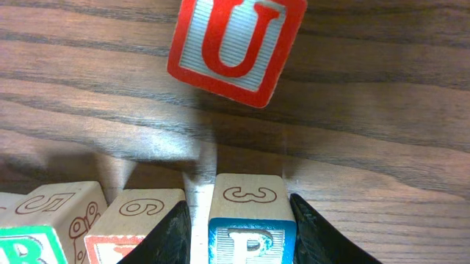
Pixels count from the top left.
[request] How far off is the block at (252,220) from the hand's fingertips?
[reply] Roughly 20 millimeters.
